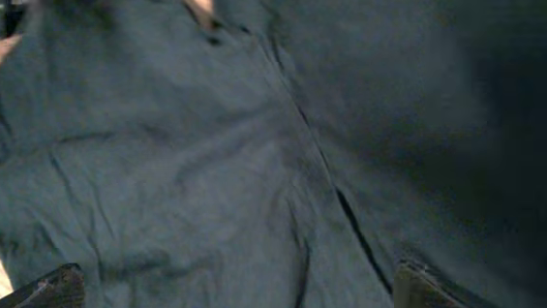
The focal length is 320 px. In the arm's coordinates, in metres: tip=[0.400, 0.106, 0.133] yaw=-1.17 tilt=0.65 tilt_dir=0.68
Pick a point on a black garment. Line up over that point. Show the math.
Black garment: pixel (233, 164)
Going straight down, the gripper lands at: (277, 257)
Offset right in the picture: about -0.032 m
Offset up in the picture: about 0.070 m
Picture right, in the arm's axes = (cos(yaw), sin(yaw)) = (cos(-1.17), sin(-1.17)) = (0.390, -0.921)
Picture up, in the arm's axes = (-sin(yaw), cos(yaw)) = (0.921, 0.390)
Move = offset right * picture right + offset up * picture up = -0.032 * (0.390, -0.921) + 0.070 * (0.921, 0.390) = (0.052, 0.057) m
Goal = tip + move = (0.400, 0.106) + (0.052, 0.057) = (0.452, 0.163) m
Length of the move = sqrt(0.052^2 + 0.057^2) = 0.077 m
Lined up already (within 0.02 m)? 0.077 >= 0.02, so no
